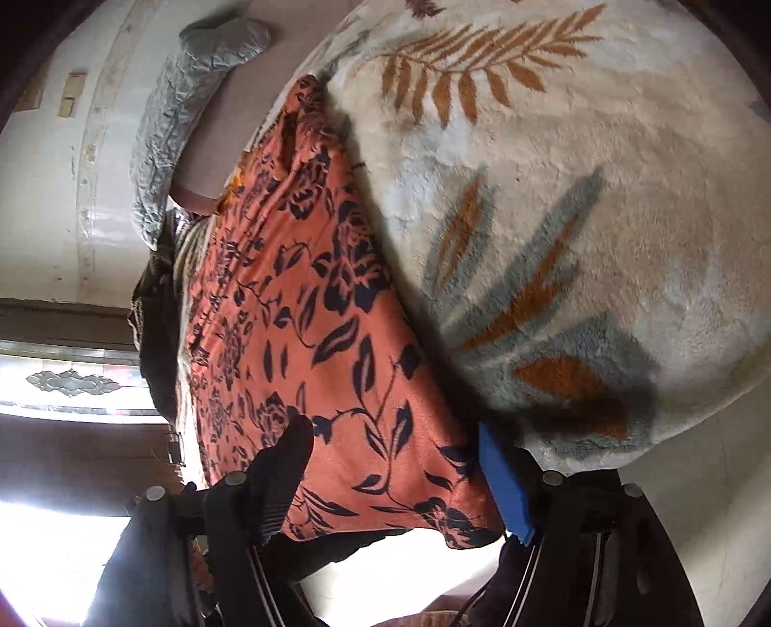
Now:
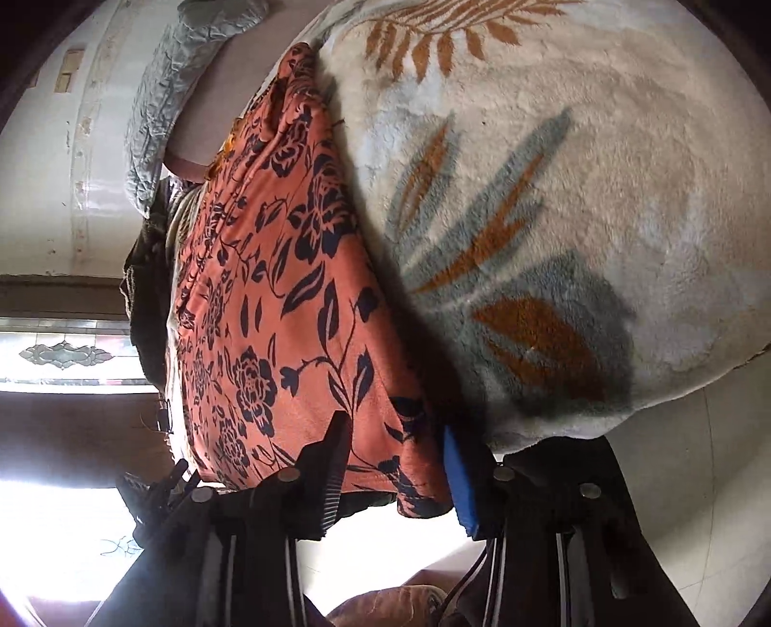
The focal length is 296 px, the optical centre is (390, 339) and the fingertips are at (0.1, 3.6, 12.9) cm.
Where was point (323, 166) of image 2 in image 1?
[348, 214]
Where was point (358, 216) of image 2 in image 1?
[390, 268]
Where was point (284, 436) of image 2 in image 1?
[315, 480]
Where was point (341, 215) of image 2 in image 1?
[375, 270]
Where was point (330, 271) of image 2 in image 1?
[366, 325]
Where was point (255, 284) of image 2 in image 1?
[279, 330]
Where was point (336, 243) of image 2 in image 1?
[372, 299]
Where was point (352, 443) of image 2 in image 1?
[389, 487]
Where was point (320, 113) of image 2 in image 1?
[338, 154]
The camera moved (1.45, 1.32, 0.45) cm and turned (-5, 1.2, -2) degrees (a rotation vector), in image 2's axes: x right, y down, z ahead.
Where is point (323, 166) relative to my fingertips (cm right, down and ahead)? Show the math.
Match in image 1: (348, 214)
Lens distortion: too large to triangulate
Depth ≈ 14.1 cm
Right of the camera ≈ -3.7 cm
Down from the camera ≈ -9.6 cm
Offset = (right, down, depth) - fingertips = (-3.7, -9.6, 14.1) - (0.1, 3.6, 12.9) = (-3.8, -13.2, 1.2) cm
If I closed now, would that point be between the fingertips? no
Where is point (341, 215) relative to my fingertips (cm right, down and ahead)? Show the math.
Match in image 1: (375, 270)
Lens distortion: too large to triangulate
Depth ≈ 13.0 cm
Right of the camera ≈ -2.3 cm
Down from the camera ≈ -5.8 cm
Offset = (right, down, depth) - fingertips = (-2.3, -5.8, 13.0) - (0.1, 3.6, 12.9) = (-2.4, -9.4, 0.1) cm
If I closed now, would that point be between the fingertips? no
